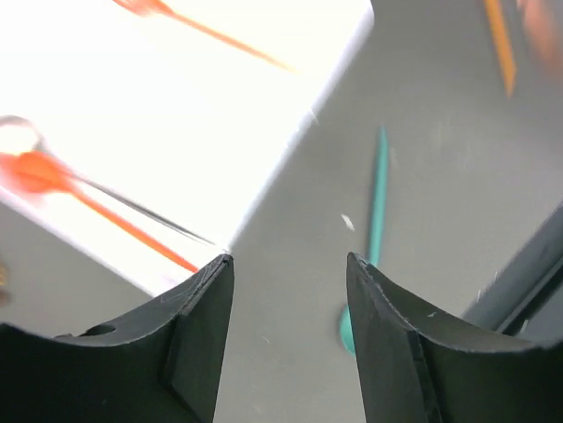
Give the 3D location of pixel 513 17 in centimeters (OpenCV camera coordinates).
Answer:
(18.7, -15.6, 28.9)

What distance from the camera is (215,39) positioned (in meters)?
0.305

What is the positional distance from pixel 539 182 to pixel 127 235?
0.344 meters

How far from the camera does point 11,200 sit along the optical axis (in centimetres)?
32.8

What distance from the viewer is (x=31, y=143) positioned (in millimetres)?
318

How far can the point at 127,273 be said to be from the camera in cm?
31.6

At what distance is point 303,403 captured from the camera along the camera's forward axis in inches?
12.14

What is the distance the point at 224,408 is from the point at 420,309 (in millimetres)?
284

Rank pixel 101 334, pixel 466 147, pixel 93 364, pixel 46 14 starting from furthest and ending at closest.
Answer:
1. pixel 46 14
2. pixel 466 147
3. pixel 101 334
4. pixel 93 364

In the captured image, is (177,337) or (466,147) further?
(466,147)

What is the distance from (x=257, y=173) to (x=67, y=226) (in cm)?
17.6

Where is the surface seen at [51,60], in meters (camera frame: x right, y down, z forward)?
(-0.200, -0.132, 0.317)

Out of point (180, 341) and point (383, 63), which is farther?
point (383, 63)

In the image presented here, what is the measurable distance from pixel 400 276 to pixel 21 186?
0.338 meters

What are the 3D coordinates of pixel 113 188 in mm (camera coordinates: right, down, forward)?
(-144, -20, 313)

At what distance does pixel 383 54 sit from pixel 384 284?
25.0cm

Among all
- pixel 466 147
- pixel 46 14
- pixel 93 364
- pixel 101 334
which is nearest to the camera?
pixel 93 364

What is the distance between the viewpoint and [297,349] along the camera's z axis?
308 millimetres

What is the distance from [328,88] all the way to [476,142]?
12.8cm

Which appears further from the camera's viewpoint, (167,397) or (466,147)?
(466,147)

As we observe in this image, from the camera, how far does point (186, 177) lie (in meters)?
0.310

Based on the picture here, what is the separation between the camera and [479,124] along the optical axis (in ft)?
0.959

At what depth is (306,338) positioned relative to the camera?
0.307 metres
